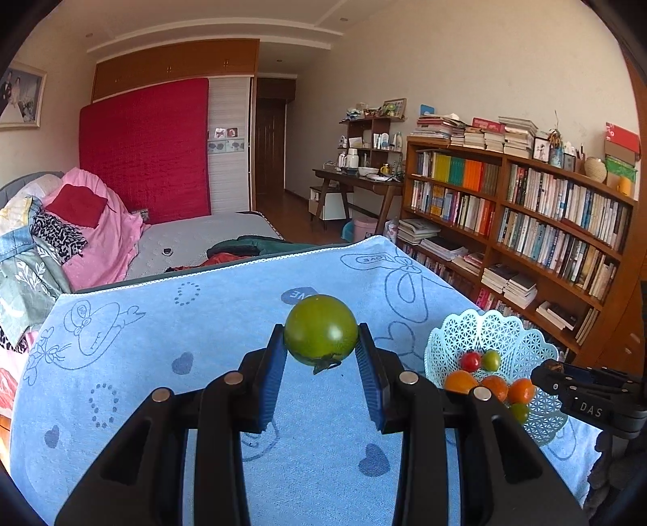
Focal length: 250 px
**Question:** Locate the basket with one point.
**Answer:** (502, 336)

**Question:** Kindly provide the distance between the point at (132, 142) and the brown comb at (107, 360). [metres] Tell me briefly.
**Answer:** This image doesn't seem to have a brown comb in it.

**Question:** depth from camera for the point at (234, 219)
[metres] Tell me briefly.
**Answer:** Relative to the camera, the point at (234, 219) sits at a depth of 2.00 m.

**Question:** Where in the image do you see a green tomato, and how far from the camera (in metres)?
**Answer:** (320, 330), 0.10 m

